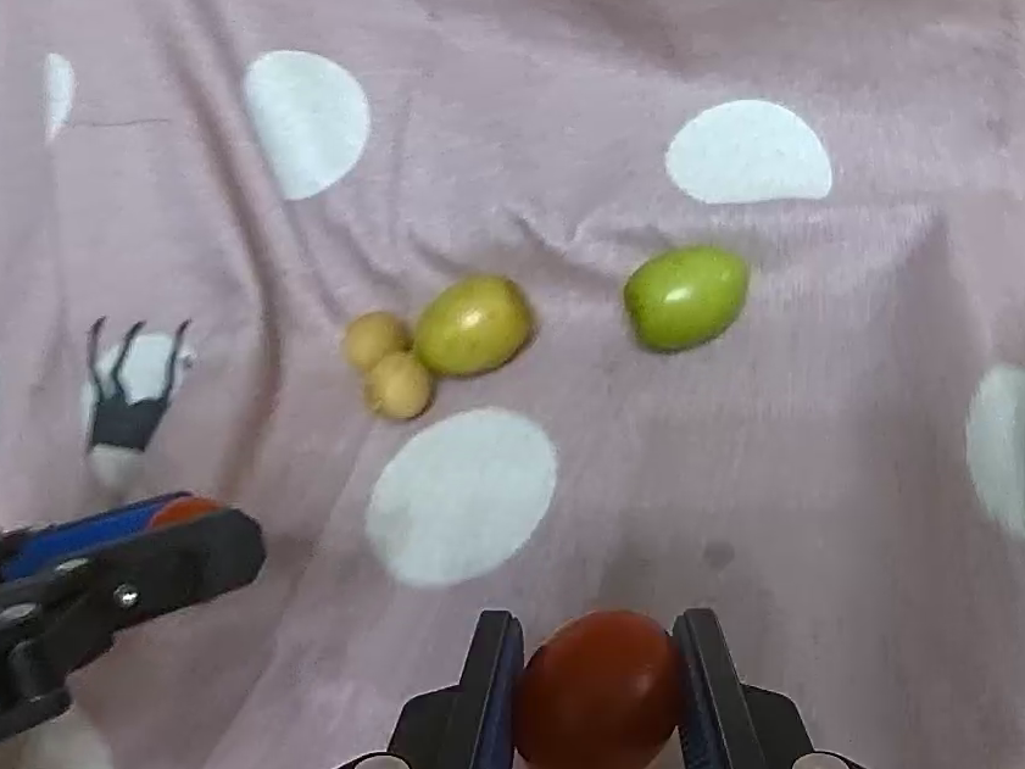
To grasp the green fruit at (685, 293), the gripper must open about 4.4cm.
The straight-line distance between the yellow-green fruit at (373, 336) and the green fruit at (685, 293) is 12.6cm.
In camera coordinates, the yellow-green fruit at (373, 336) has a depth of 29.0cm.
The estimated depth of the green fruit at (685, 293) from the camera is 25.0cm.
